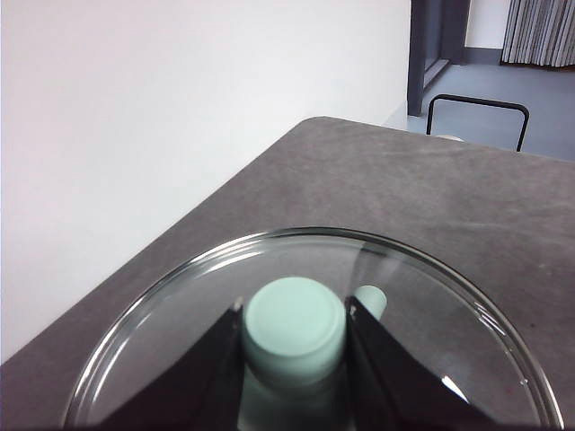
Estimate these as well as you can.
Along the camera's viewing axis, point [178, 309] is 172 mm out.
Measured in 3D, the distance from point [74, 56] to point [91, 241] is 238 mm.
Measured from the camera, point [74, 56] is 467 mm away.
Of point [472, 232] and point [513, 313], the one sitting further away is point [472, 232].
